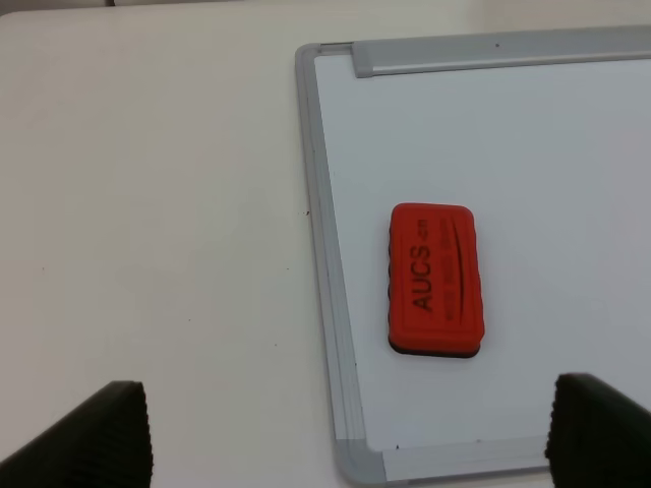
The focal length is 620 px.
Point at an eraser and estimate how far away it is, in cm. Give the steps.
Position in the image: (434, 280)
Edges: (390, 280), (480, 280)
Apparent size = 480 − 390 = 90 px
Physical size ≈ 4.7 cm
Distance from the camera = focal length × physical size / apparent size = 620 × 4.7 / 90 = 32.4 cm
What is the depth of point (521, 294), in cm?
33.4
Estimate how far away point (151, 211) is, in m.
0.37
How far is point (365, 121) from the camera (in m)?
0.41
